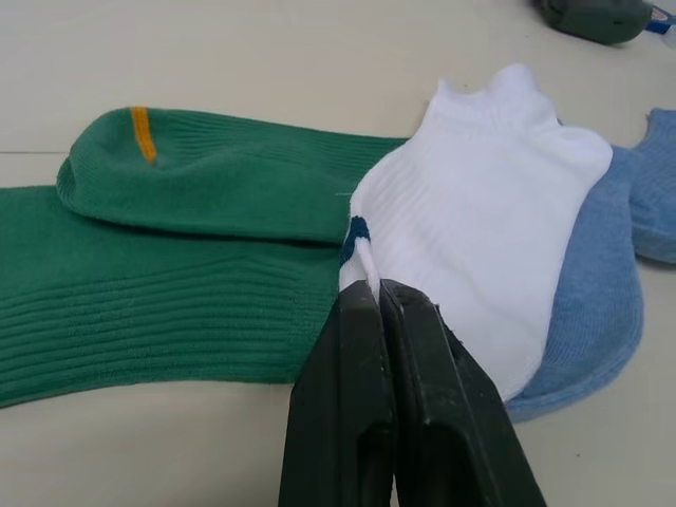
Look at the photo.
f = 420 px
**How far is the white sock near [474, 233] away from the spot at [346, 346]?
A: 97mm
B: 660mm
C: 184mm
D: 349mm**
A: 97mm

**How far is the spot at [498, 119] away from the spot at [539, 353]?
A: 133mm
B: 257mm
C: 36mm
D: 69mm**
A: 133mm

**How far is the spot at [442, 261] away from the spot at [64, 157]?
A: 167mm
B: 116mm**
A: 167mm

